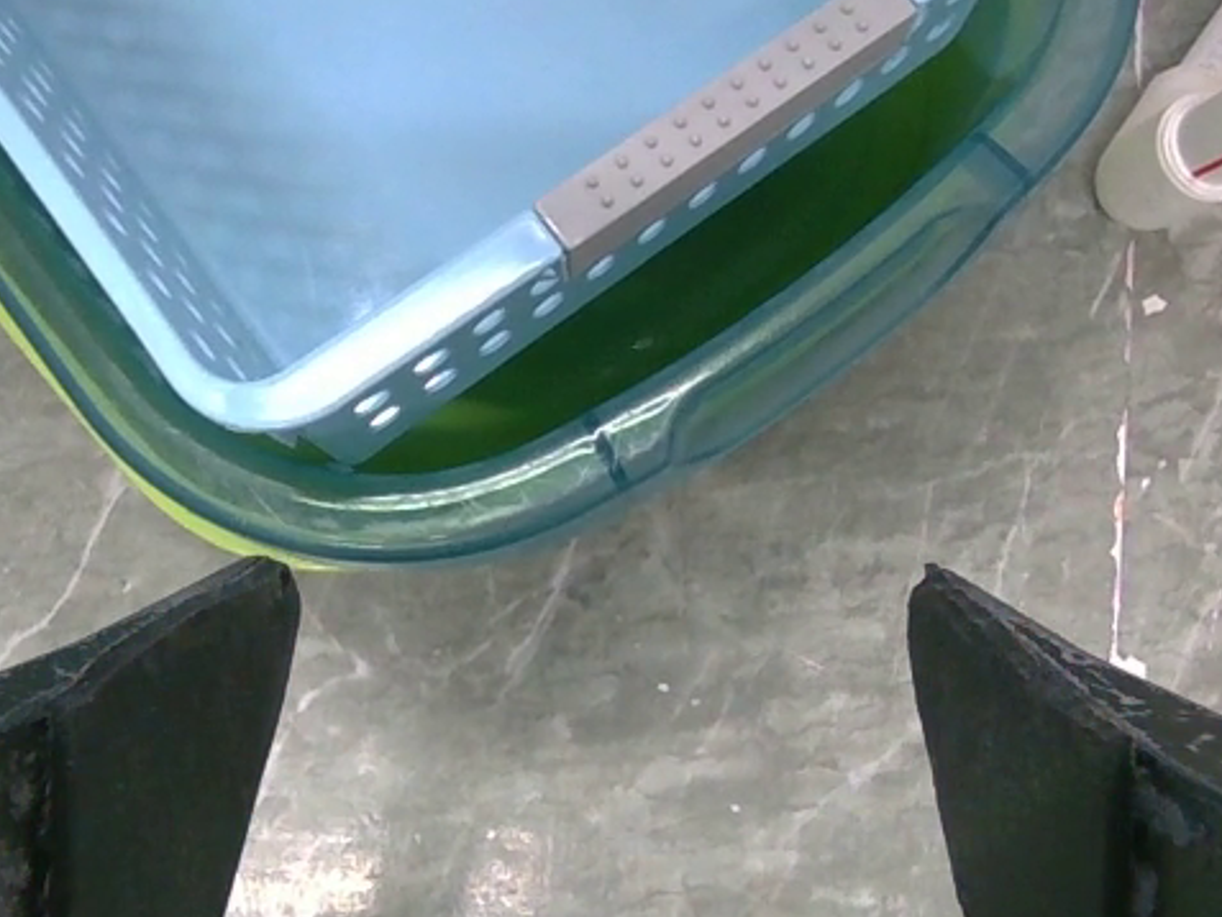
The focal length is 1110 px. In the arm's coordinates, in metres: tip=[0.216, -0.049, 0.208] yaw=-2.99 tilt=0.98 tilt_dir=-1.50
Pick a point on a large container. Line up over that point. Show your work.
Large container: at (452, 511)
Where the gripper would land: (544, 562)
Offset right in the picture ≈ -0.022 m
Offset up in the picture ≈ 0.011 m
Picture right, in the arm's axes = (cos(yaw), sin(yaw)) = (cos(-2.99), sin(-2.99)) = (-0.989, -0.151)
Picture up, in the arm's axes = (-sin(yaw), cos(yaw)) = (0.151, -0.989)
Move = offset right · picture right + offset up · picture up = -0.022 · (-0.989, -0.151) + 0.011 · (0.151, -0.989) = (0.023, -0.008) m
Target = tip + move = (0.216, -0.049) + (0.023, -0.008) = (0.239, -0.057) m
Distance to move = √(0.023² + (-0.008)²) = 0.024 m
Lined up already (within 0.02 m)? 0.024 ≥ 0.02, so no
